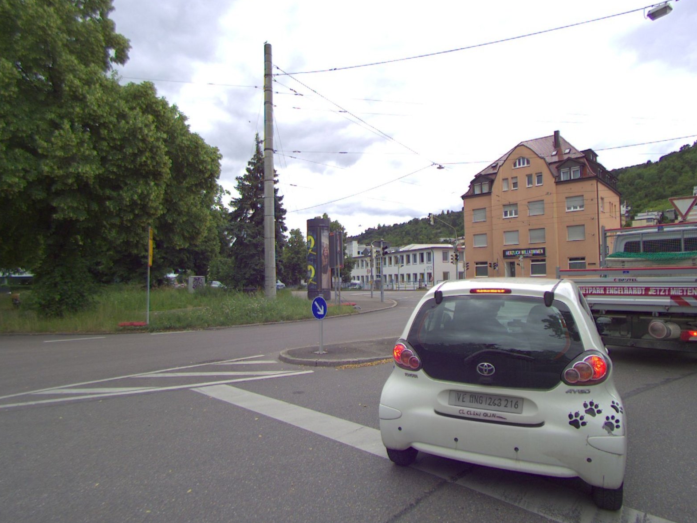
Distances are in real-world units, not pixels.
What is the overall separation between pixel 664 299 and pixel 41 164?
1610cm

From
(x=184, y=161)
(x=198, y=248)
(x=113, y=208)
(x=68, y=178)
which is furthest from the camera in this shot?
(x=198, y=248)

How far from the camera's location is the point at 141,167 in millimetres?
15321

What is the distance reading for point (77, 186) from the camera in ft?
50.6

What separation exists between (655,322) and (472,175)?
173 ft

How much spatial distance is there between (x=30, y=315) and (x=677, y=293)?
18.5 meters

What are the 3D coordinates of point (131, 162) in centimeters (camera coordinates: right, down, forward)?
(-761, -334, 1518)

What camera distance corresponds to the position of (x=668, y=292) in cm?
663

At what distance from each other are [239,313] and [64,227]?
8558mm

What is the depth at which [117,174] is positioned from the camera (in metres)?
15.4

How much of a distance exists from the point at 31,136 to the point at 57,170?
2748mm

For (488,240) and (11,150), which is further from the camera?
(488,240)

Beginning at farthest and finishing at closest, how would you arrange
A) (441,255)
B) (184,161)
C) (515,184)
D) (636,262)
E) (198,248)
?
(441,255) > (515,184) > (198,248) > (184,161) > (636,262)

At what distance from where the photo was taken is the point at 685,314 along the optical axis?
7918 millimetres

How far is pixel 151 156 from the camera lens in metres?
15.3

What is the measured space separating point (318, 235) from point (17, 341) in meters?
17.2

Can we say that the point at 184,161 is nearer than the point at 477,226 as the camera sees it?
Yes

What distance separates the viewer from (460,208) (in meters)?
57.8

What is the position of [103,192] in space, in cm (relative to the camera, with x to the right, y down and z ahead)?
(-861, -233, 1512)

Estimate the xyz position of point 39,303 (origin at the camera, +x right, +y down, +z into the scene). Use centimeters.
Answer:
(-1148, 150, 1592)

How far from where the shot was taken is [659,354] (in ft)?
24.9

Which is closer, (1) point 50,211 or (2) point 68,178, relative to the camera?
(2) point 68,178

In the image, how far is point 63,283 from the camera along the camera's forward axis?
52.1 feet
